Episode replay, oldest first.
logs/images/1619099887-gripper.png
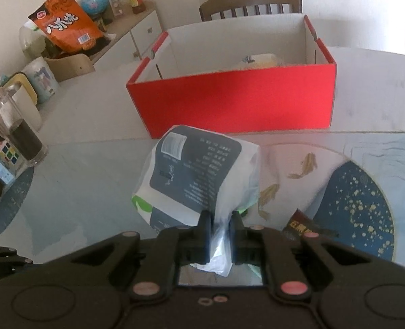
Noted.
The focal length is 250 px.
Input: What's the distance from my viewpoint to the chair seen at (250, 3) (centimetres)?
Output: 93 cm
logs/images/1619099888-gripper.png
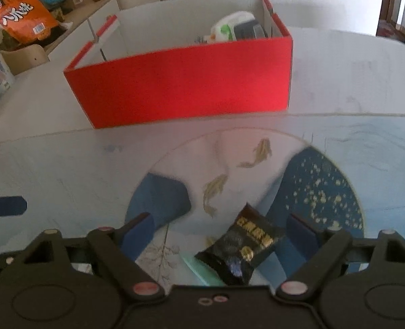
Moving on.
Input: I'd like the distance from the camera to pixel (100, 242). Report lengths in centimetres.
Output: 8 cm
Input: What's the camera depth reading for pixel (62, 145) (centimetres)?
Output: 35 cm
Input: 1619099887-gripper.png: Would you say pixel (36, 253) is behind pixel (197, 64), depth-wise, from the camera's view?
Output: no
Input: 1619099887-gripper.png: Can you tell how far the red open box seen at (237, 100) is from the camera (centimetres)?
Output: 32 cm
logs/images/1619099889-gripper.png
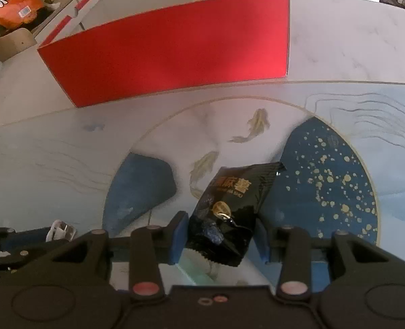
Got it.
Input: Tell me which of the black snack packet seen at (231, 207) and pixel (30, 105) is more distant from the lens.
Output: pixel (30, 105)
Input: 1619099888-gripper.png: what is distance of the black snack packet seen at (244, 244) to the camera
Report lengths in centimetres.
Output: 19 cm
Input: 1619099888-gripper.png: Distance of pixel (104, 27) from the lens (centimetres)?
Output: 36 cm
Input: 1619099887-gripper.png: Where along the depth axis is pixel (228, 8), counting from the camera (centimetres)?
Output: 94 cm
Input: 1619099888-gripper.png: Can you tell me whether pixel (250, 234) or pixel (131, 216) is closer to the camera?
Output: pixel (250, 234)
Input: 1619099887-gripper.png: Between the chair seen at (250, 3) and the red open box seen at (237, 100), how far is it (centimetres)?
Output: 89 cm
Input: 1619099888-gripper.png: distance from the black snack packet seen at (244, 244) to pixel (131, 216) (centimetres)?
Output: 13 cm
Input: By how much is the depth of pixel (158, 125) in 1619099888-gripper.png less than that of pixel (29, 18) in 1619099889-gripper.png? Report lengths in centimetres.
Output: 19 cm
